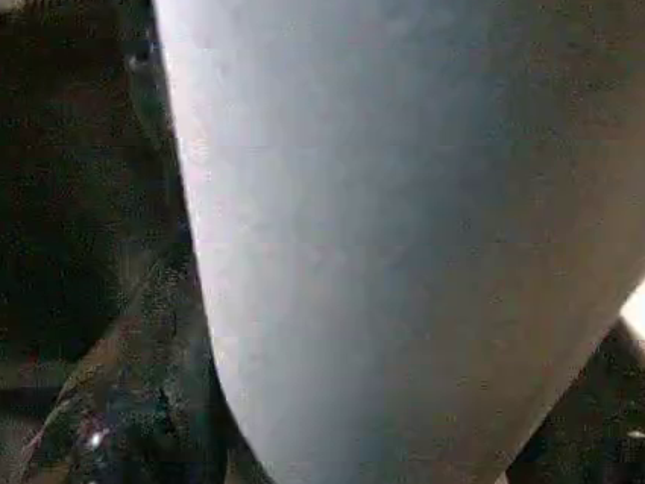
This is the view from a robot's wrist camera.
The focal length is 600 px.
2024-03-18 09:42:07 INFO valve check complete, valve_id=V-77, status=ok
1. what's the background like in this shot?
mostly dark and blurry
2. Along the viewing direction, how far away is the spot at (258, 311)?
6.3 centimeters.
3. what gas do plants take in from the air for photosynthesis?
carbon dioxide
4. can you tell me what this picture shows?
a blurry close-up of a big smooth pale grey surface that narrows toward the bottom, with dark, cluttered areas on either side.
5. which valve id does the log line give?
V-77
